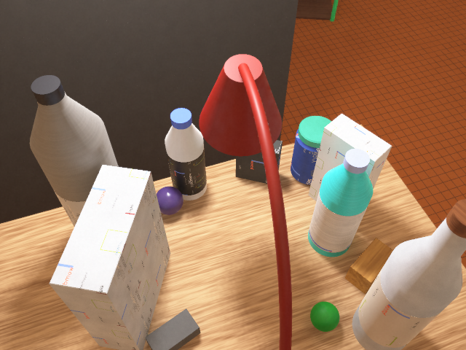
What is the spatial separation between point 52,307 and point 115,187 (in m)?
0.253

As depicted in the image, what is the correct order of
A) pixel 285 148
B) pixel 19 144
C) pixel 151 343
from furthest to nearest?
1. pixel 19 144
2. pixel 285 148
3. pixel 151 343

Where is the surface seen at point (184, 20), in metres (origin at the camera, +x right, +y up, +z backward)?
(-0.103, 0.327, -0.943)

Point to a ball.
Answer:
(170,200)

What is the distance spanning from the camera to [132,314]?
53.3 cm

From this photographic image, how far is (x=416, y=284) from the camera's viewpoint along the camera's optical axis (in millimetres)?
448

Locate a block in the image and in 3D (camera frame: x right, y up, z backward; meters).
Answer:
(368, 265), at (0.194, -0.130, -0.636)

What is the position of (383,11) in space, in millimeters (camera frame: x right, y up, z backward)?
(752, 818, -2224)

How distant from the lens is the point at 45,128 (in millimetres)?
487

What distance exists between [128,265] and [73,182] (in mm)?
126

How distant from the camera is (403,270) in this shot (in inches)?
18.04

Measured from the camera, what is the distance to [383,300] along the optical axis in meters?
0.503

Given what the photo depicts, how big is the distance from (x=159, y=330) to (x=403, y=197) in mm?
455

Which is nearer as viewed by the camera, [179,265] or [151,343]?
[151,343]

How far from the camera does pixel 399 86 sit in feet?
6.206

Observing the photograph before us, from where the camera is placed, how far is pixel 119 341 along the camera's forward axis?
1.872 feet

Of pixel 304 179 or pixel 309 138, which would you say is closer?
pixel 309 138

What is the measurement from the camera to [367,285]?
2.076 feet

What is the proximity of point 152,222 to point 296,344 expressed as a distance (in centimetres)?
26.1
